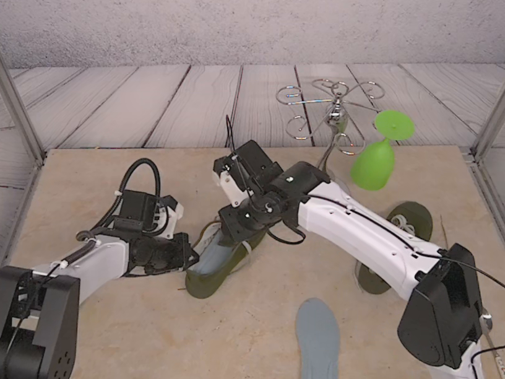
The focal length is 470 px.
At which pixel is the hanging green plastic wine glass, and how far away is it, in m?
(372, 165), 0.960 m
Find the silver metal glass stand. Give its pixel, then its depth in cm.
(328, 108), 92.6 cm
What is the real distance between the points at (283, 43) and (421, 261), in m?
0.652
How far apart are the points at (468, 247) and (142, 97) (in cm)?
83.0
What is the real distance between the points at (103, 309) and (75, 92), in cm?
52.7
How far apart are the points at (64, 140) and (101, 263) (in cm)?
72.5
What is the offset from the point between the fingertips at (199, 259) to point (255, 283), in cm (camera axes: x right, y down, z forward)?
11.5, 5.8, 3.6
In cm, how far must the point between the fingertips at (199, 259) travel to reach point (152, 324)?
15.9
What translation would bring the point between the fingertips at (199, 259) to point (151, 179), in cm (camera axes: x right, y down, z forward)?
-8.3, -16.1, -8.2
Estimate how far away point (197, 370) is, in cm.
87.3
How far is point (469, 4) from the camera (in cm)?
97.0
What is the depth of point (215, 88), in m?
1.132
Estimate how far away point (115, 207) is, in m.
0.790
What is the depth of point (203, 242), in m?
0.972
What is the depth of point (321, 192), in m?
0.621
